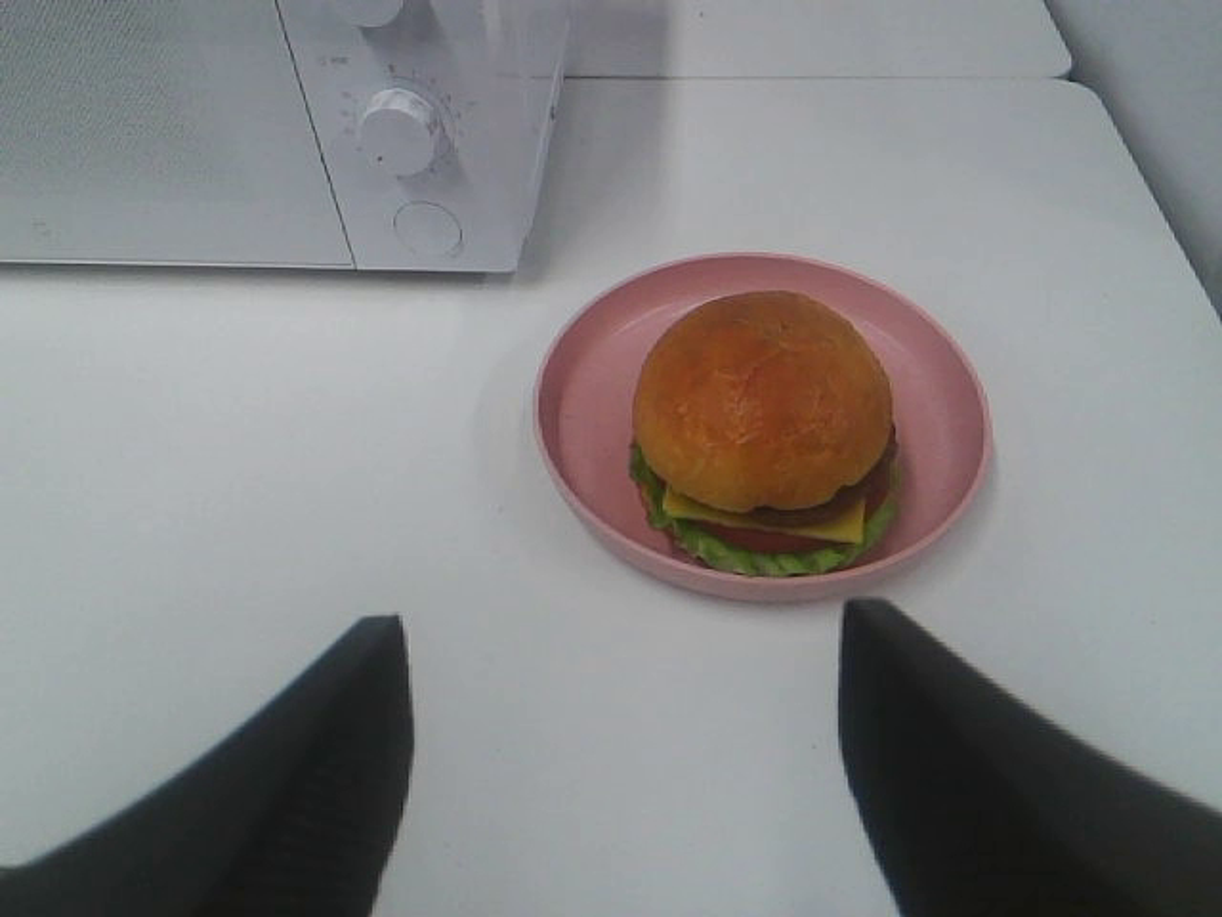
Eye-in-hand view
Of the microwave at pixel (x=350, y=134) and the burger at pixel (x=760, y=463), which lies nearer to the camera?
the burger
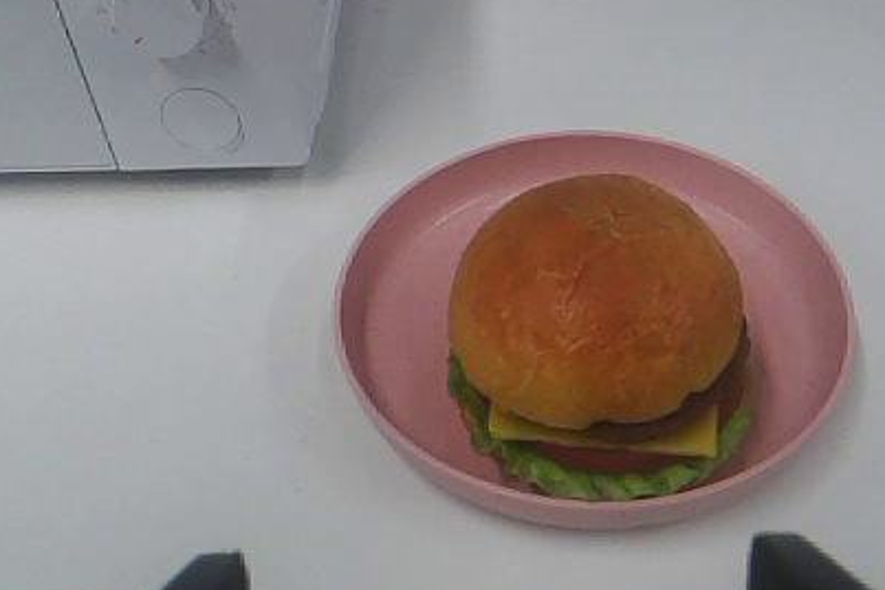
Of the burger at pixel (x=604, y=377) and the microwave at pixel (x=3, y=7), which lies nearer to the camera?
the burger
